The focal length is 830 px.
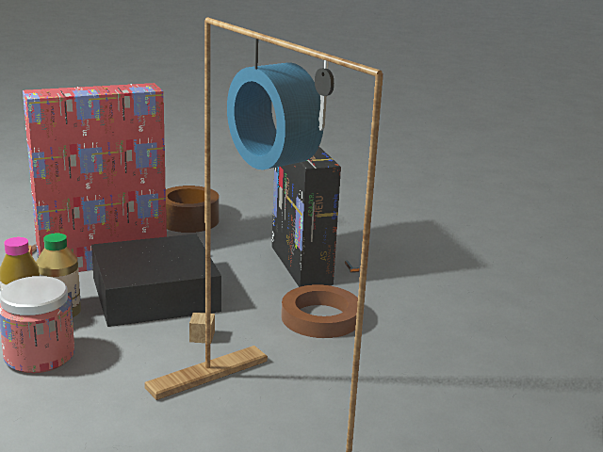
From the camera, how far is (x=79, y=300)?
117.4cm

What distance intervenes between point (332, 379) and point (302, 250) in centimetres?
25.7

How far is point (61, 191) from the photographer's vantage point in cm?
123.5

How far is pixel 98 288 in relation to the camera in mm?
1214

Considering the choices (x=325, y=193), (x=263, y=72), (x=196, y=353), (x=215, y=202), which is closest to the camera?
(x=263, y=72)

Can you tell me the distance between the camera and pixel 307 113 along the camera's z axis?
2.668 feet

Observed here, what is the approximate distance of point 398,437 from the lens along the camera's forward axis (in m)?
0.948

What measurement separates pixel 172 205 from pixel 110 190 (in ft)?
0.613

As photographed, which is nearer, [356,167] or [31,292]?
[31,292]

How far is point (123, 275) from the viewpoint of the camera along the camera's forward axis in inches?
45.75

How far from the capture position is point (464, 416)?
990mm

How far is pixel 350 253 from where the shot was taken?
140.2 centimetres

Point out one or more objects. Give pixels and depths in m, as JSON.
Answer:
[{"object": "key", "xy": [325, 89], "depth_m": 0.729}]

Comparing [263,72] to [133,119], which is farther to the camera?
[133,119]

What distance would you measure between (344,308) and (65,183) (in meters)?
0.452

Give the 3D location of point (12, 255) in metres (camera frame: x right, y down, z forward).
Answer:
(-0.375, 0.039, 1.078)

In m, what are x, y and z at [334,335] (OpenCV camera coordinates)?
(0.046, 0.151, 1.145)

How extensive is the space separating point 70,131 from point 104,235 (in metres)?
0.176
